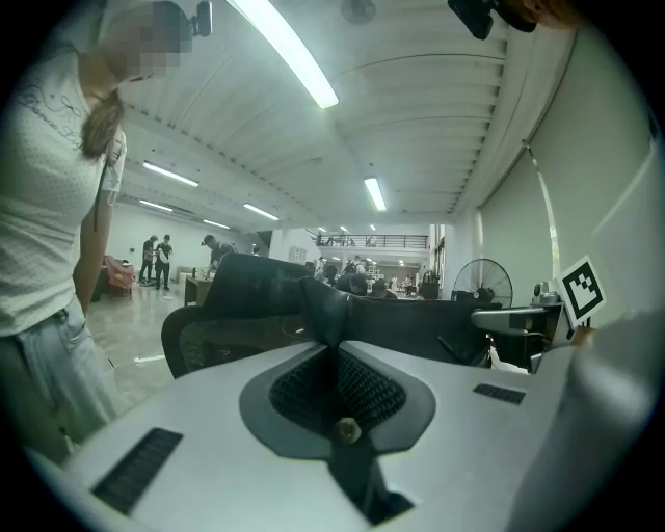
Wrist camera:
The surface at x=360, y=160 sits 89.9 inches from the camera.
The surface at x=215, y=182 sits 120.3 inches from the camera.
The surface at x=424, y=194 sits 116.9 inches from the camera.
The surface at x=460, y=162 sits 70.3 inches from the camera.
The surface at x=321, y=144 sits 79.2 inches from the camera.
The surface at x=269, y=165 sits 100.6 inches from the camera.
